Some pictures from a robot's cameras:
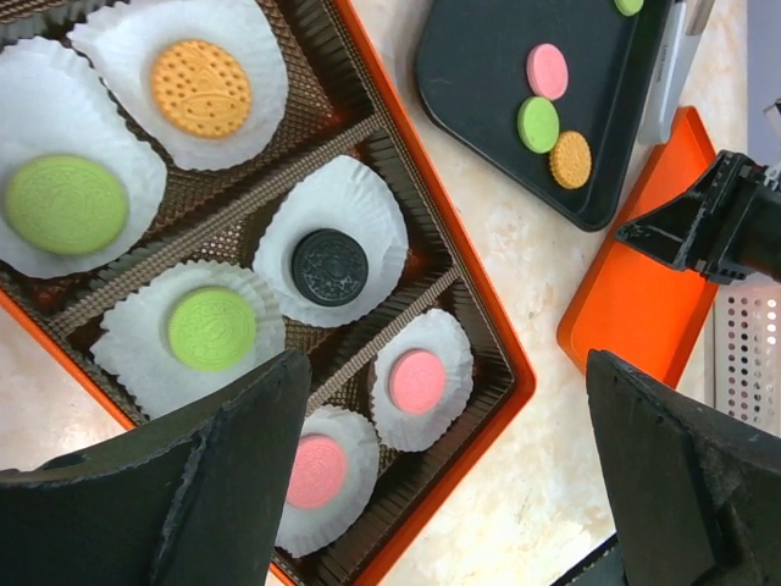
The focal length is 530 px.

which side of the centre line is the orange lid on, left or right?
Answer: right
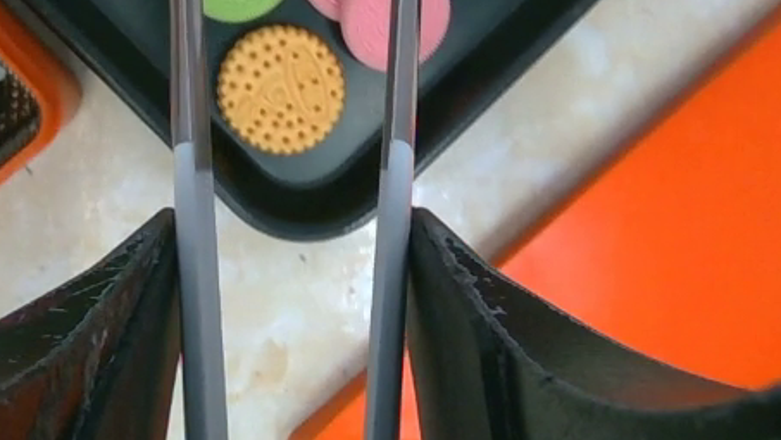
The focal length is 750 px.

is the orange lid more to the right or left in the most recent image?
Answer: right
